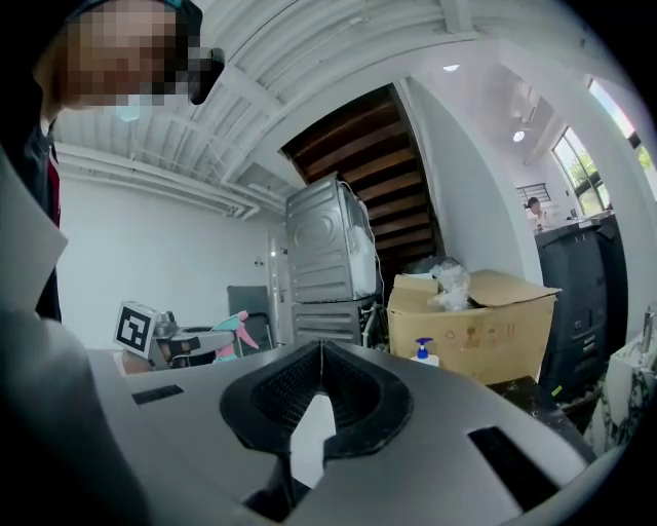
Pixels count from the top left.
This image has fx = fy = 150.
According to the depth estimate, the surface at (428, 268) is 44.6 inches from the camera.
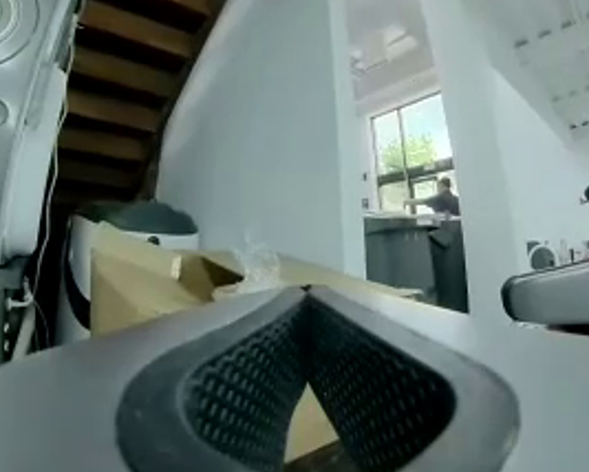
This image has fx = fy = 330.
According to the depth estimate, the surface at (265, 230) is 50.3 inches from the camera.
